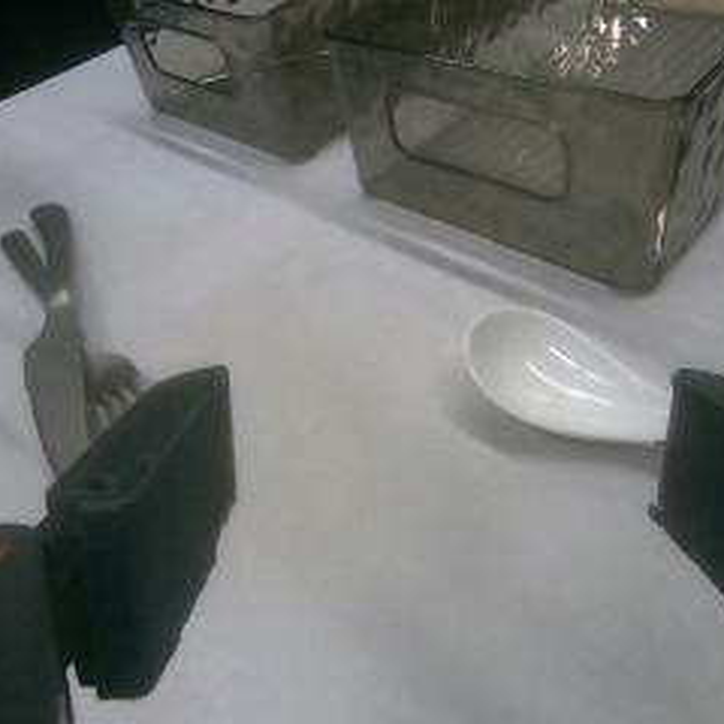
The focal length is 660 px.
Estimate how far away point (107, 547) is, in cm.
6.3
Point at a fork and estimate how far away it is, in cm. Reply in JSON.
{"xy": [116, 384], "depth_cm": 25.3}
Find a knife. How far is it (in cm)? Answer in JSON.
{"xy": [52, 354], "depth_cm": 25.4}
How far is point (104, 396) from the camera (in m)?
0.246
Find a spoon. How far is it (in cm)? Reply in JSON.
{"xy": [547, 372], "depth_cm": 21.8}
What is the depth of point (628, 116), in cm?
19.9
